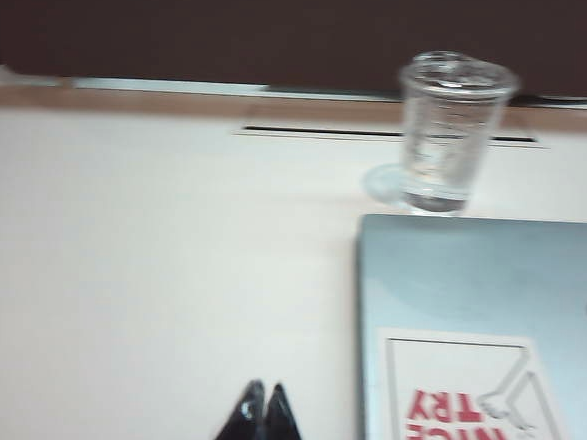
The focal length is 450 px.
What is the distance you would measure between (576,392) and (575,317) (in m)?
0.061

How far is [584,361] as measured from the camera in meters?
0.250

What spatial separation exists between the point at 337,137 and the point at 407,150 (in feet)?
0.623

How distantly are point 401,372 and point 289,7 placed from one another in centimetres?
53.9

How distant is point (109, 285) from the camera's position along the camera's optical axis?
1.108ft

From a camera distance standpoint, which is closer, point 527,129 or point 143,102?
point 527,129

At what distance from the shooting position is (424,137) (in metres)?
0.374

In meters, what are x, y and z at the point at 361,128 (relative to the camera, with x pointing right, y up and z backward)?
(0.090, 0.122, -0.599)

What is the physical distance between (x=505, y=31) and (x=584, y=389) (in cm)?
52.4

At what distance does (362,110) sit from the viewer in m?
0.661

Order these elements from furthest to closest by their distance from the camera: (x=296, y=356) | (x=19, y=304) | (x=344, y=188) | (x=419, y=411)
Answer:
(x=344, y=188) → (x=19, y=304) → (x=296, y=356) → (x=419, y=411)

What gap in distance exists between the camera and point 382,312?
0.934 feet

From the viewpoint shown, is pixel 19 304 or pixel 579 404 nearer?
pixel 579 404

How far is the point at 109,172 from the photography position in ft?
1.619

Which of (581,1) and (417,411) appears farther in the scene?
(581,1)

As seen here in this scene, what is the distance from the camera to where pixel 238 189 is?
0.460 meters

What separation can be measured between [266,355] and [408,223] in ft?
0.536

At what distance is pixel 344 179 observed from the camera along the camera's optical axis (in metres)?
0.479

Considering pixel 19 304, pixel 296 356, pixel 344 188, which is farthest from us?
pixel 344 188

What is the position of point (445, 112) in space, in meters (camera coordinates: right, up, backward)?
(0.120, 0.085, -0.353)

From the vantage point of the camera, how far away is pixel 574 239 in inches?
13.73

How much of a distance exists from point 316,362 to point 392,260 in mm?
97

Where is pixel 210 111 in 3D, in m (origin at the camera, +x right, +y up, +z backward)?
(-0.119, 0.155, -0.655)
